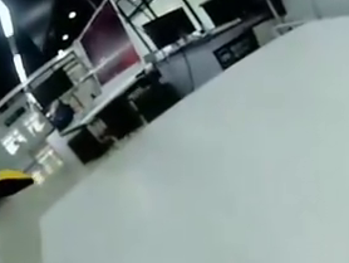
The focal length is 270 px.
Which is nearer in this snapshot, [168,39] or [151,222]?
[151,222]

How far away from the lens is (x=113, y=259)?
24.9cm

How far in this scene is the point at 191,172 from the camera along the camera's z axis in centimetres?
32.7

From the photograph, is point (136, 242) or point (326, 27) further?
point (326, 27)

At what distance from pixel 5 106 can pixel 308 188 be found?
5277mm

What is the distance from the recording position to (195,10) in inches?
151.32

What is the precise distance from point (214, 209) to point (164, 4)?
453.2 centimetres

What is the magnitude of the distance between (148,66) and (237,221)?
0.57 metres

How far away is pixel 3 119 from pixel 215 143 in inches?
200.71

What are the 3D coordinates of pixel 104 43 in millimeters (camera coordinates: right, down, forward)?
(-206, -290, 794)

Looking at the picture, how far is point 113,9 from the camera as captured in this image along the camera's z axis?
0.66 meters

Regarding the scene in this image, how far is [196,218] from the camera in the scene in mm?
243

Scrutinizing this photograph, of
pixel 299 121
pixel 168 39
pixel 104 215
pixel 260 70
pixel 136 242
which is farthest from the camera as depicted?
pixel 168 39

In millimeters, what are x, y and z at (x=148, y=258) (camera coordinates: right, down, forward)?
(-23, 117, 224)

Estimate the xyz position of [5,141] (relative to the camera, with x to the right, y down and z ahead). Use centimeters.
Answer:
(-310.8, -1.1, 427.2)

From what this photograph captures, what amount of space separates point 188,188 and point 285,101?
204 millimetres

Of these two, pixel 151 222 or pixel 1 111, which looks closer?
pixel 151 222

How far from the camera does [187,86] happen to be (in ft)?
8.03

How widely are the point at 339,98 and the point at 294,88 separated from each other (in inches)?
3.95

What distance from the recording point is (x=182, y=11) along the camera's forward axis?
267.0 cm

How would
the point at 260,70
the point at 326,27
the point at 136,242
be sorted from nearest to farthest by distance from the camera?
the point at 136,242 < the point at 260,70 < the point at 326,27

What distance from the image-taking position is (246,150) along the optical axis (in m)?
0.31

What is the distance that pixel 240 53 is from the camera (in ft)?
6.99
